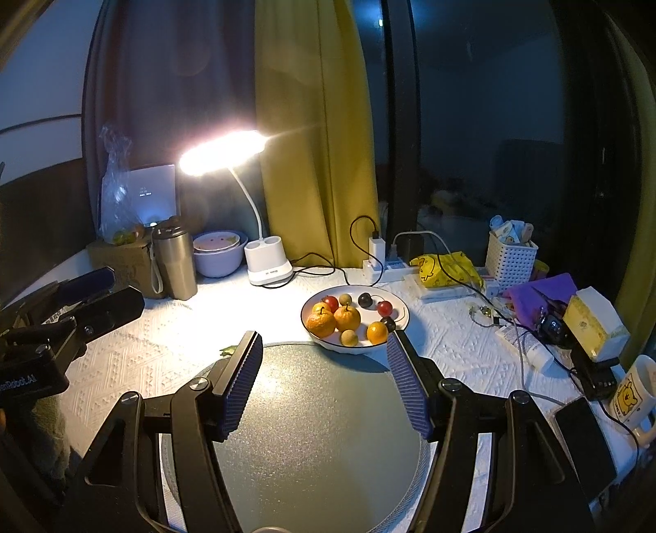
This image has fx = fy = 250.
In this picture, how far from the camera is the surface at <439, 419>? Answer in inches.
2.5
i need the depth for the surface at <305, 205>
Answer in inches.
21.2
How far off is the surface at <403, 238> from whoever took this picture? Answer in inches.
21.3
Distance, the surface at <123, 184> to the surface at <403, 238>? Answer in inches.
27.6
